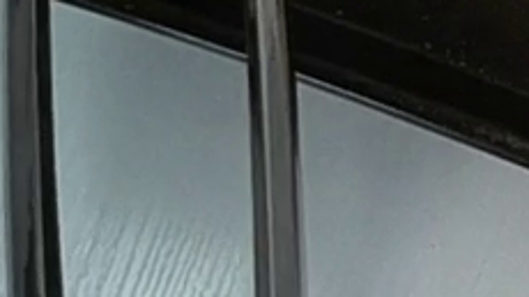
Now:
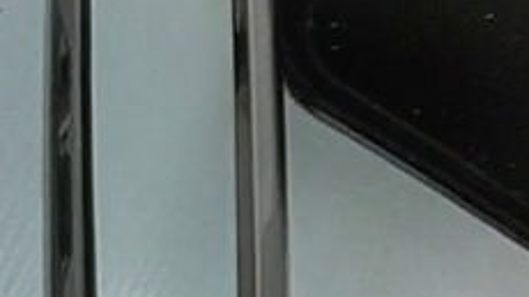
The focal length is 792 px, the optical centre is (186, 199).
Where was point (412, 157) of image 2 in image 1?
[137, 0]
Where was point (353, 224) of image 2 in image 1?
[105, 105]
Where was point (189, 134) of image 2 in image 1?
out of view
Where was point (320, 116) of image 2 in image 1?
out of view
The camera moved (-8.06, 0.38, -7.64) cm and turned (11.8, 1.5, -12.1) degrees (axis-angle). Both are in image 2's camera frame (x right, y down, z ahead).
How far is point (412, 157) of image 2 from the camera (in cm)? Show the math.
Same point in image 1: (137, 0)
Lens distortion: too large to triangulate
Estimated depth ≈ 24.3 cm
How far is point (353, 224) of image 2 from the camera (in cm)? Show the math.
Same point in image 1: (105, 105)
Lens distortion: small
Without the rotation = (105, 105) rotated by (-11.8, -1.5, 12.1) degrees = (89, 250)
Disparity in x = 89 - 353 = -264 px
Pixels from centre = 89 - 186 = -97 px
Depth = (focal length * move right - pixels from centre * move ahead) / disparity = (792 * (-8.06) - (-97) * (-7.64)) / (-264) = (-6383.52 - 741.08) / (-264) = -7124.6 / (-264) = 27.0 cm
